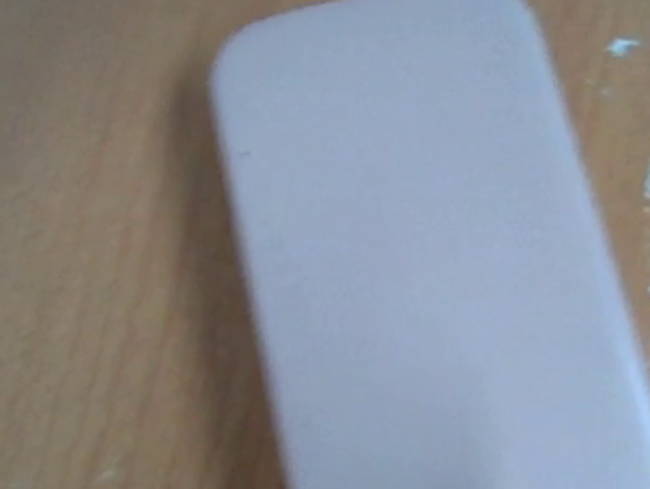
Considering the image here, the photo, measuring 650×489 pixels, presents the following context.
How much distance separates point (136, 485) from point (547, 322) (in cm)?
9.4

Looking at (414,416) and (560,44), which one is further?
(560,44)

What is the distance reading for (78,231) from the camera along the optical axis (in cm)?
20.1

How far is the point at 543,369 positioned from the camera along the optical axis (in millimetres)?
149

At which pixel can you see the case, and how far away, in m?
(455, 423), 0.147 m

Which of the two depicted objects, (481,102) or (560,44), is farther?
(560,44)

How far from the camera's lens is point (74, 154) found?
0.683 feet

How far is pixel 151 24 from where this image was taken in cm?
21.8

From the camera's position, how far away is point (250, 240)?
163 mm

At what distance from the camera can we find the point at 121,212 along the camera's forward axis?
0.202 m

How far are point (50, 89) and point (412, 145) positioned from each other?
0.098m

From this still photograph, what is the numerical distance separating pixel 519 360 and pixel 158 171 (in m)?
0.100

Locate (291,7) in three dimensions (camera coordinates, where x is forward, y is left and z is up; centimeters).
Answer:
(21.6, 0.8, 5.8)

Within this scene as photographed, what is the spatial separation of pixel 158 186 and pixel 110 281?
0.025m

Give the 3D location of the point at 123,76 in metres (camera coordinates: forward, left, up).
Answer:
(0.214, 0.049, 0.040)

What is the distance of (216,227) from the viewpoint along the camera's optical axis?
0.650ft

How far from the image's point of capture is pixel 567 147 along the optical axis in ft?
0.540

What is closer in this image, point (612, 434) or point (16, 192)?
point (612, 434)
